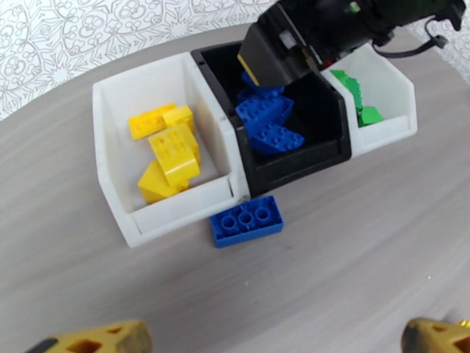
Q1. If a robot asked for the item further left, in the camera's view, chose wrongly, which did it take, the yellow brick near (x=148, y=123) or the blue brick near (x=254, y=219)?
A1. The blue brick.

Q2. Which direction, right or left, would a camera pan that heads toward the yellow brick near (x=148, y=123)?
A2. Left.

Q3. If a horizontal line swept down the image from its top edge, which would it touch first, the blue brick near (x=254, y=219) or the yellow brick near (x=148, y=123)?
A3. The yellow brick.

